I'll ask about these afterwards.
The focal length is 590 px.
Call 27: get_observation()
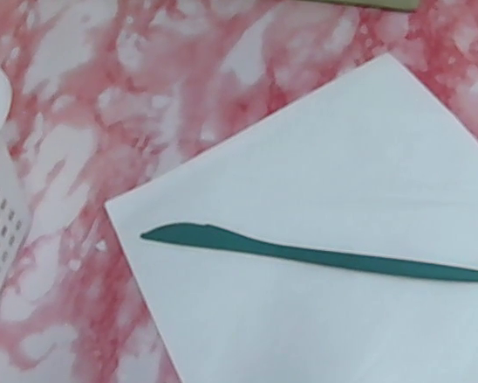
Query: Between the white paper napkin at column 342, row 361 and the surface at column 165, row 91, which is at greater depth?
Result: The surface at column 165, row 91, it's more distant.
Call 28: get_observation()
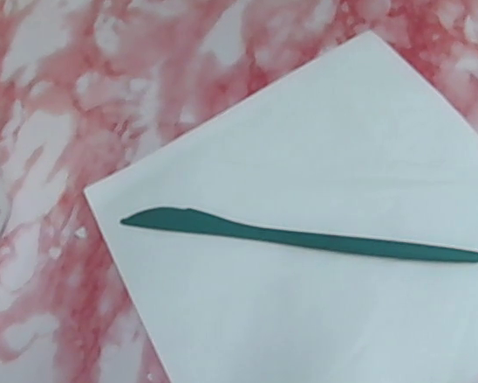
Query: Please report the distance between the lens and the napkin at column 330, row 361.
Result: It's about 26.1 cm away.
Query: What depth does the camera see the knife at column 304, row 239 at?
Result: Depth: 29.2 cm.
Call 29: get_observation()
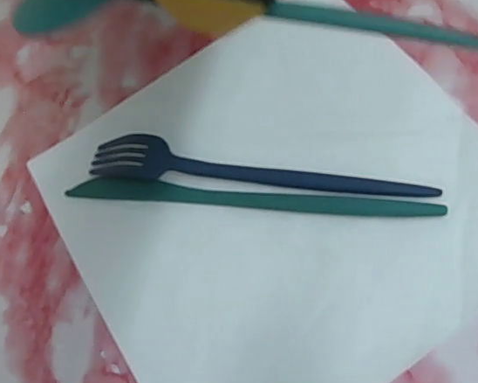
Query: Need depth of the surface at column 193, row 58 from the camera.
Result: Looks like 32.4 cm.
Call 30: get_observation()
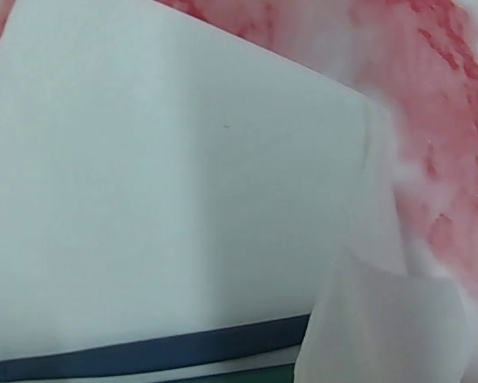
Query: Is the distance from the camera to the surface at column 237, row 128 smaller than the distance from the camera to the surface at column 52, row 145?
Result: Yes.
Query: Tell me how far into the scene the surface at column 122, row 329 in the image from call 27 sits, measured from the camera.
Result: 30.3 cm from the camera.
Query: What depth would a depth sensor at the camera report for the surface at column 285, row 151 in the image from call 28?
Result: I'd estimate 32.1 cm.
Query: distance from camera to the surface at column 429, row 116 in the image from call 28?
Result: The depth is 31.1 cm.
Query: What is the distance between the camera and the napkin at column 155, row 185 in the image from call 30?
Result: 15.1 cm, roughly.
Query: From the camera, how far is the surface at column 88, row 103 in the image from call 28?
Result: 37.2 cm from the camera.
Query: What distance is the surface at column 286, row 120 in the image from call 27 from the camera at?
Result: 34.8 cm.
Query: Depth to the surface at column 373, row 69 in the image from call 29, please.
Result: The depth is 29.7 cm.
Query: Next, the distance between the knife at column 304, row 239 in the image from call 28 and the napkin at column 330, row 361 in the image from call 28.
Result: About 6.3 cm.
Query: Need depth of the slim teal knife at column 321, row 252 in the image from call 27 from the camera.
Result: 29.9 cm or so.
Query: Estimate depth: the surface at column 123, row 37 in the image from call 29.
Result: Around 34.3 cm.
